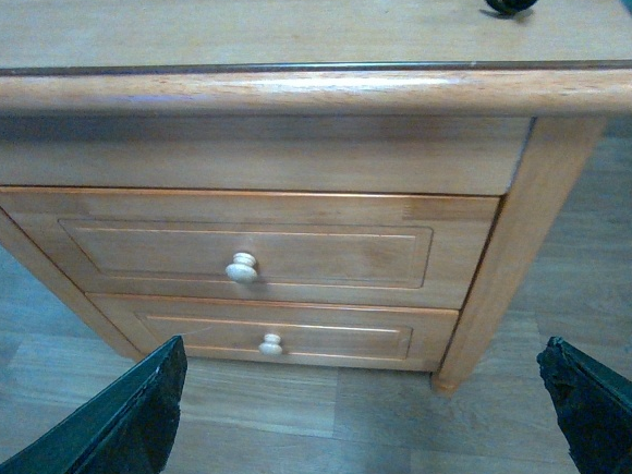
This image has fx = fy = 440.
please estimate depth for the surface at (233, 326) 45 cm
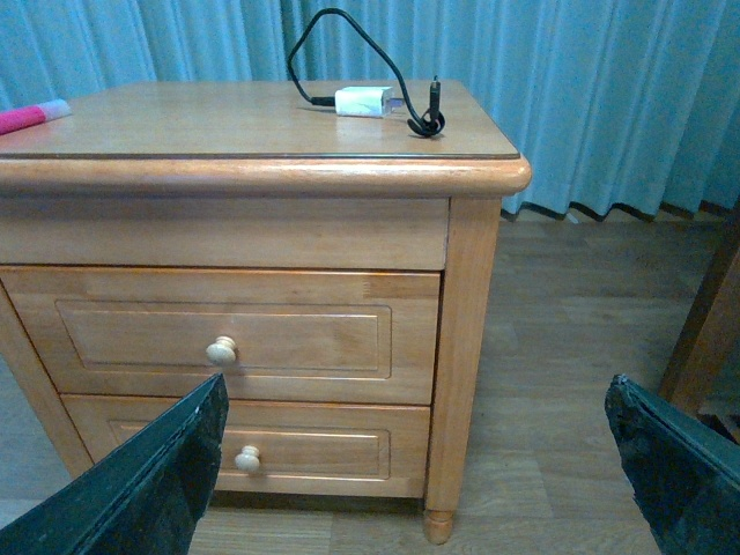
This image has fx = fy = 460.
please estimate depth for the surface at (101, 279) 37 cm
